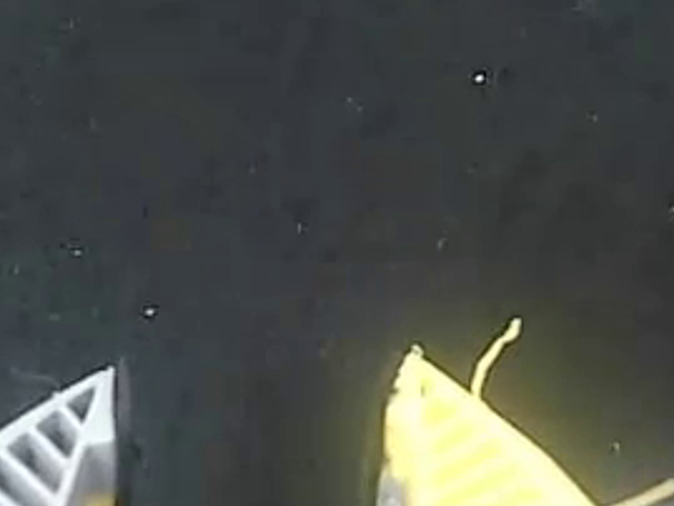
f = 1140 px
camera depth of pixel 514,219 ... 21.4 centimeters
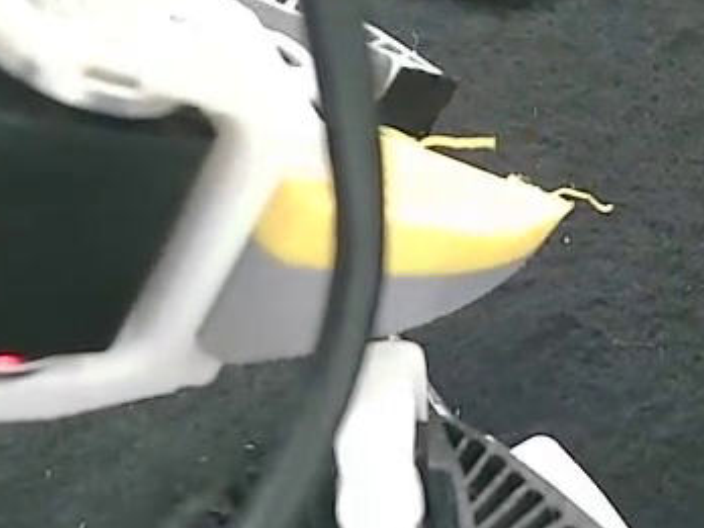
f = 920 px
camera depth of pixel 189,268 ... 10.4 centimeters
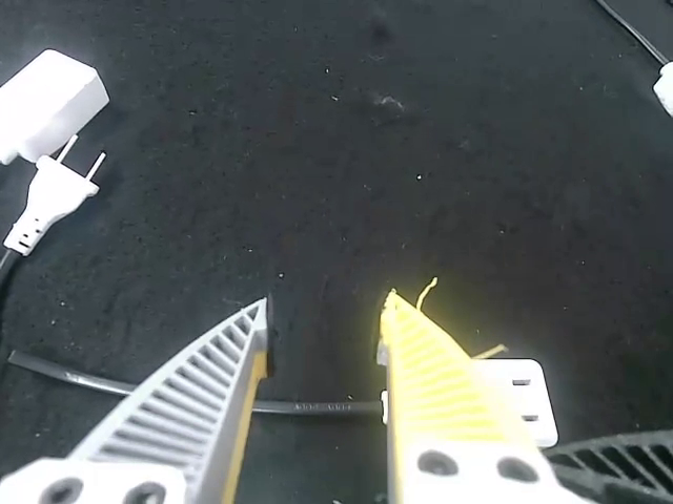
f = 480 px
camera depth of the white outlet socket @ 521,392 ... 16.4 centimeters
